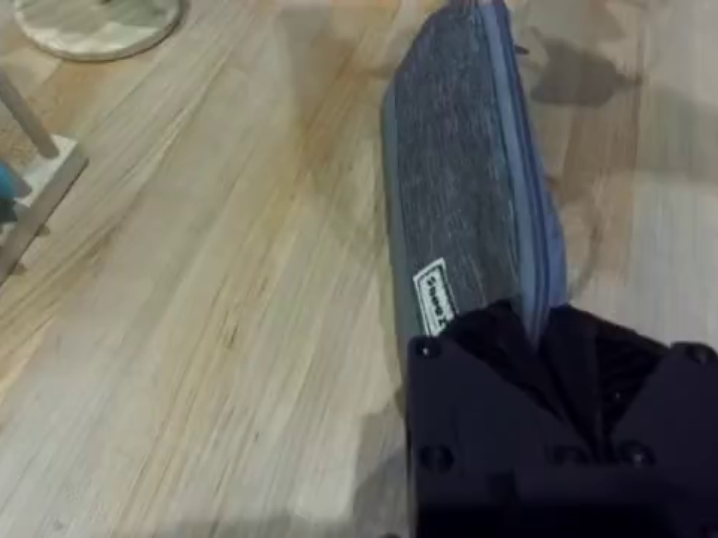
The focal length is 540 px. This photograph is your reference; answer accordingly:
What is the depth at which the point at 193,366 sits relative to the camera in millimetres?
263

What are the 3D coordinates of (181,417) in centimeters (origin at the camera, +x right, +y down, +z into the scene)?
(-8.0, 6.7, 25.2)

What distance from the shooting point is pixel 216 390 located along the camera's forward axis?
25.8cm

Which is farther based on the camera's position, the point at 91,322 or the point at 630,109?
the point at 630,109

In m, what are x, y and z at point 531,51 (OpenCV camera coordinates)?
(0.124, -0.156, 0.385)

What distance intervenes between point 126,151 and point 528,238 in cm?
23.6

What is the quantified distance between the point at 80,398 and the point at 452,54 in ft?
0.78

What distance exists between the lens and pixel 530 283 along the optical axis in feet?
0.67

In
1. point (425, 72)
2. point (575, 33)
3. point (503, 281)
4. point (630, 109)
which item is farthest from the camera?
point (575, 33)

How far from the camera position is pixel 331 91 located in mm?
354

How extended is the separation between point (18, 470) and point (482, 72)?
0.858 feet

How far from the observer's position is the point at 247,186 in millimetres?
316

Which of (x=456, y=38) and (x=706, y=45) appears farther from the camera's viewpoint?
(x=706, y=45)

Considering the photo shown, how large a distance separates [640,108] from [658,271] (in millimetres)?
130

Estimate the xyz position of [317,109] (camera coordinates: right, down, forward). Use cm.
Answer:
(-2.5, -10.0, 34.7)

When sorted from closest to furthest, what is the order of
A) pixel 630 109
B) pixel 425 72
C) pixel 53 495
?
pixel 53 495 → pixel 425 72 → pixel 630 109

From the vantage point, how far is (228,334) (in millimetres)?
272

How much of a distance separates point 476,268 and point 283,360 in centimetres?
10.5

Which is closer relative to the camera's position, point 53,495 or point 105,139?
point 53,495

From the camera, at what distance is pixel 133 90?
1.136ft

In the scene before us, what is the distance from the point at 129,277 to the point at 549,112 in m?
0.28

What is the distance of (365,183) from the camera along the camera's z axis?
1.053ft

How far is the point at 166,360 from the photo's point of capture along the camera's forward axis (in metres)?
0.26
